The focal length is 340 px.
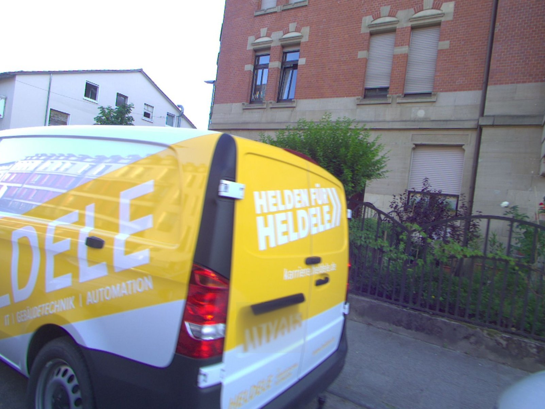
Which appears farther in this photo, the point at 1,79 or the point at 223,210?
the point at 1,79

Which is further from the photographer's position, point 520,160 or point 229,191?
point 520,160

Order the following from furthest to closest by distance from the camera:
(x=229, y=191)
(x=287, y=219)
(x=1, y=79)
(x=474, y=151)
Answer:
(x=1, y=79) → (x=474, y=151) → (x=287, y=219) → (x=229, y=191)

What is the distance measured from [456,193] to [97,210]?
9981mm

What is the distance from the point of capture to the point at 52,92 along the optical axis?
26270 mm

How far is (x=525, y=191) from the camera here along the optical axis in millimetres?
8227

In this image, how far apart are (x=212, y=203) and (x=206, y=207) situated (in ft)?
0.11

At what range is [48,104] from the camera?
2607 cm

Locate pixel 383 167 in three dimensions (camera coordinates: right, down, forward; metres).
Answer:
(1.61, -0.51, 4.80)

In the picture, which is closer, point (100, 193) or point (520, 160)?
point (100, 193)

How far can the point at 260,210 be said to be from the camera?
1604 millimetres

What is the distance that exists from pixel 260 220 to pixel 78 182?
121cm

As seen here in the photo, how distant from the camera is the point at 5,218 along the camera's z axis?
92.3 inches

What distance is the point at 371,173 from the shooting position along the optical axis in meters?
4.91

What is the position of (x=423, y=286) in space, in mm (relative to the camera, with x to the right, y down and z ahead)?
(2002, 1046, 4292)

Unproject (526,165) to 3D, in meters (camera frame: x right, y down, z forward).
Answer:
(6.56, -0.98, 8.29)

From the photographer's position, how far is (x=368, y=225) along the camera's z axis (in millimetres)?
5667

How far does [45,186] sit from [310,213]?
1672 mm

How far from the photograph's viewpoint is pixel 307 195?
210 cm

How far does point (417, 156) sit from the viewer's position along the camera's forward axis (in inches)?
404

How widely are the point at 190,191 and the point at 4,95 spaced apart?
30990 millimetres

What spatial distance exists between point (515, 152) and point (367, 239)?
6519 millimetres

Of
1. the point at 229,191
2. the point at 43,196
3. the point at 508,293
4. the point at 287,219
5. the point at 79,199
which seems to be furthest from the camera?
the point at 508,293
